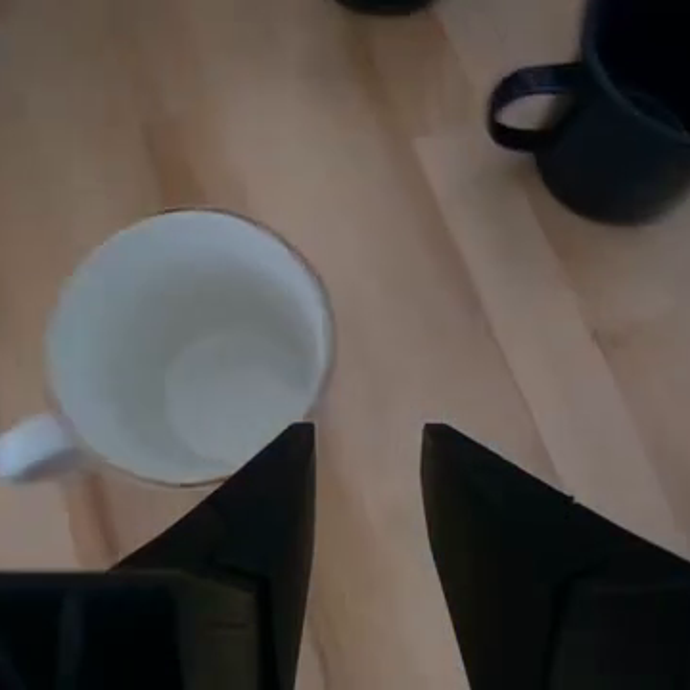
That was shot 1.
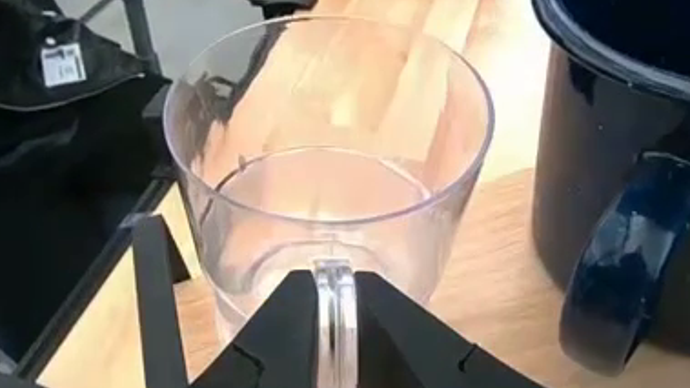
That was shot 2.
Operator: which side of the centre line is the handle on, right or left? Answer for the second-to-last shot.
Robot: left
